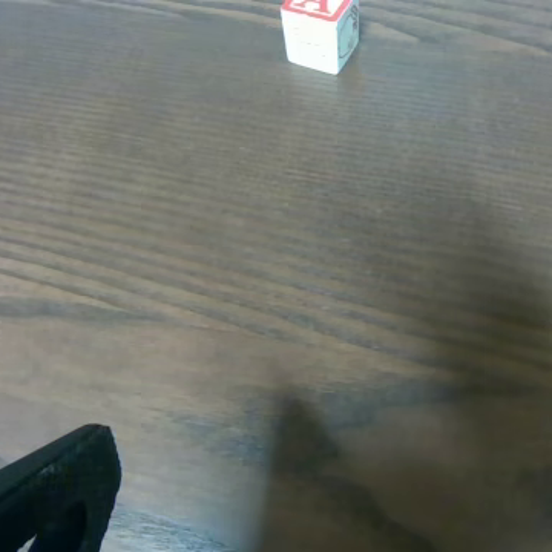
Question: How far apart are the jaw tips and the plain pale cube at (x=318, y=43)? In cm, please. Answer in a sentence.
Answer: From the fingertips, the distance to the plain pale cube at (x=318, y=43) comes to 21.4 centimetres.

